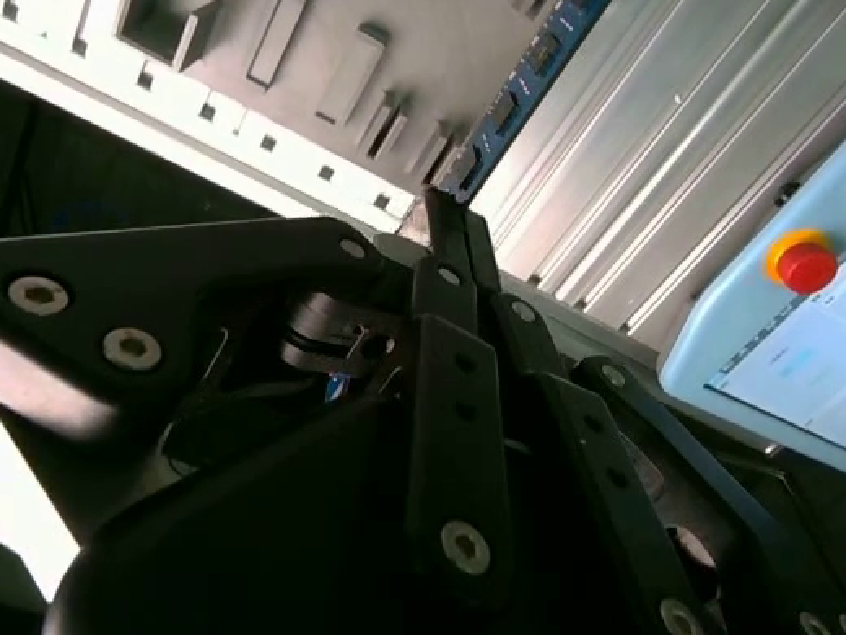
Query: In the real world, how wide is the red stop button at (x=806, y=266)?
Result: Roughly 2.9 cm
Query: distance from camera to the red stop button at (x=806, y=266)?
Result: Roughly 36.1 cm
